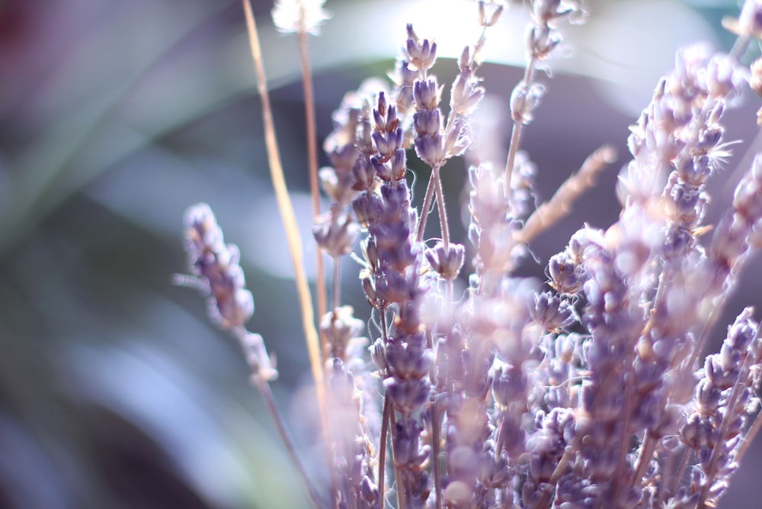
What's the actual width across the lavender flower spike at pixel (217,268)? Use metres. 0.012 m
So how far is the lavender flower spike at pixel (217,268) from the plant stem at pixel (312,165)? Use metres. 0.050 m
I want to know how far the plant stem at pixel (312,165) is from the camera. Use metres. 0.262 m
